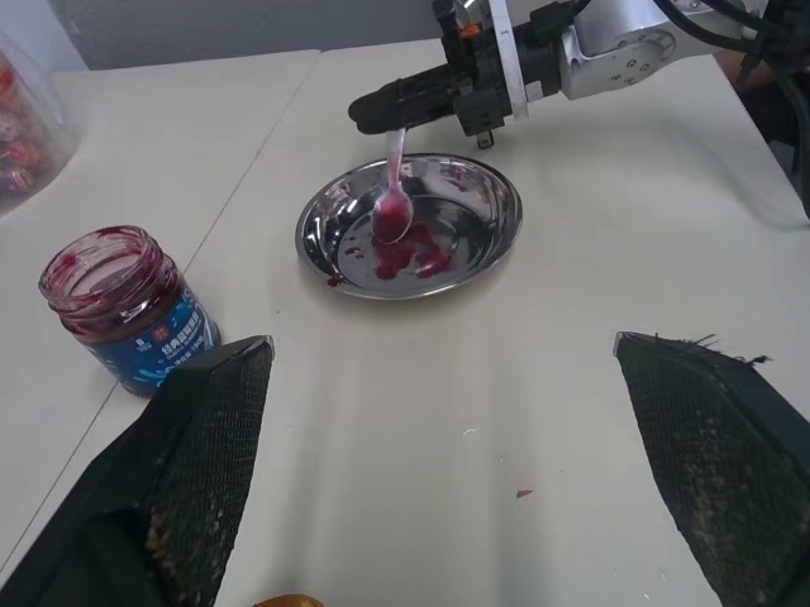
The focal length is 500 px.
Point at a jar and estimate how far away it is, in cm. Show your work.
Pixel: (119, 294)
Edge pixels: (80, 342), (176, 269)
Size in the image = √((176 − 80)² + (342 − 269)²) = 121 px
Physical size ≈ 5.4 cm
Depth = focal length × physical size / size in the image = 500 × 5.4 / 121 = 22.3 cm
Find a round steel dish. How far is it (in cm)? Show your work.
Pixel: (468, 211)
Edge pixels: (296, 247), (520, 206)
Size in the image = √((520 − 296)² + (247 − 206)²) = 228 px
Physical size ≈ 13.6 cm
Depth = focal length × physical size / size in the image = 500 × 13.6 / 228 = 29.8 cm
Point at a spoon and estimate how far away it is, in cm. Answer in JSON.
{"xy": [392, 214], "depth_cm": 31.7}
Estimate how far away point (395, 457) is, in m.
0.23
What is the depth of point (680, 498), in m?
0.08
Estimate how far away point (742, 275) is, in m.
0.27
